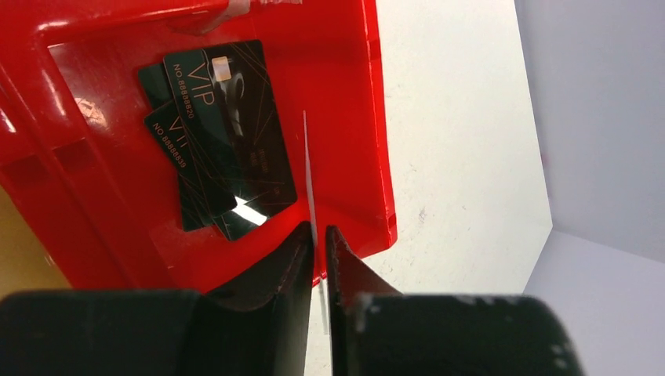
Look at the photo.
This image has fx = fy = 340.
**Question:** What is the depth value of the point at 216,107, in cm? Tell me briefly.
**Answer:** Roughly 17.0 cm.

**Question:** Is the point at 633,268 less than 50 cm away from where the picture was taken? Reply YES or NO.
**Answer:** NO

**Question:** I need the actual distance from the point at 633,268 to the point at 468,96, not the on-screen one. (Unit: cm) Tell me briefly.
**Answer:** approx 72.5 cm

